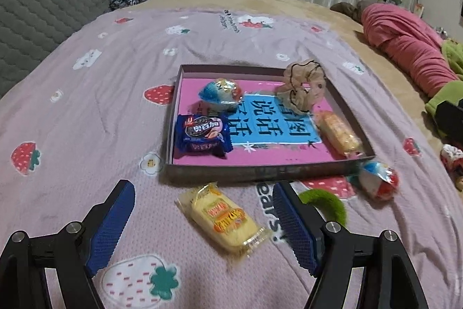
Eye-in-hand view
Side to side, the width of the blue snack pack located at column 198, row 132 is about 0.05 m.
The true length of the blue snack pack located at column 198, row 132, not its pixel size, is 0.07 m.
